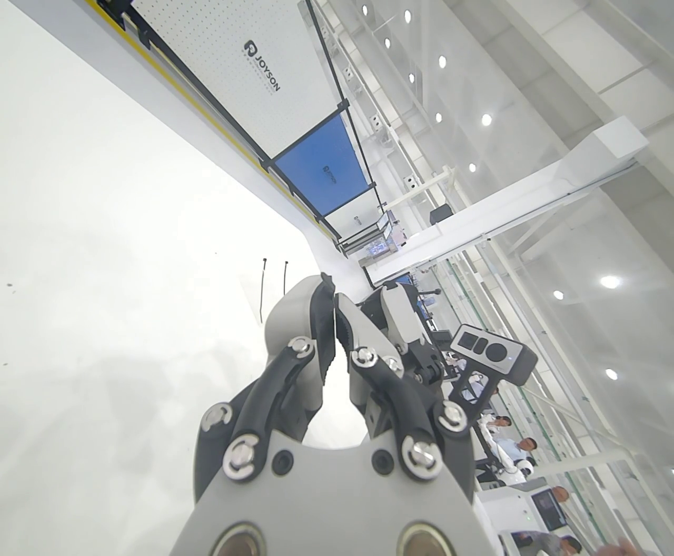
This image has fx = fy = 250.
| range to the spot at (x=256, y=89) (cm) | 178 |
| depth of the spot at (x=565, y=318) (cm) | 382 |
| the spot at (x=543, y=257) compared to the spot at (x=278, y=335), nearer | spot at (x=278, y=335) |
